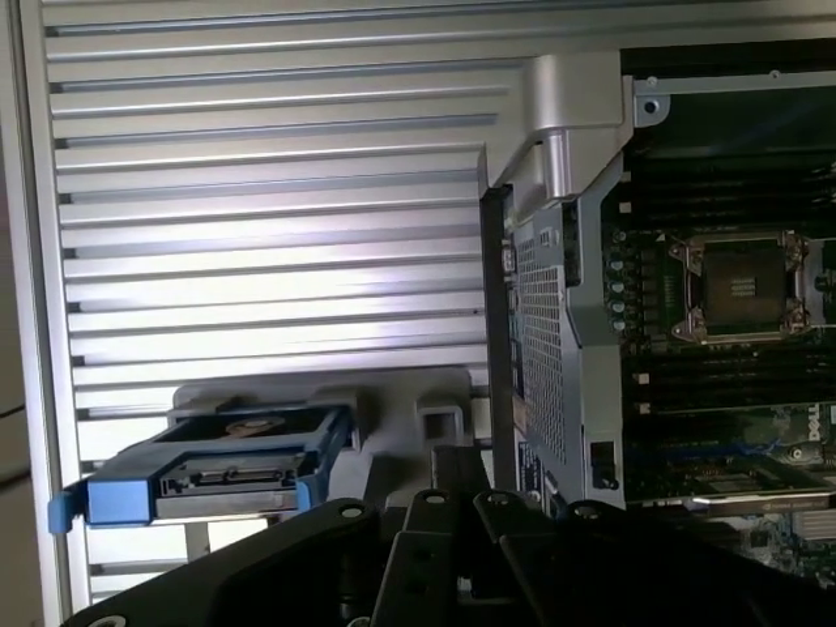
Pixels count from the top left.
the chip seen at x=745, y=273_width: 5.9 centimeters.
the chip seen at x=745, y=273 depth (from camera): 35.6 centimeters.
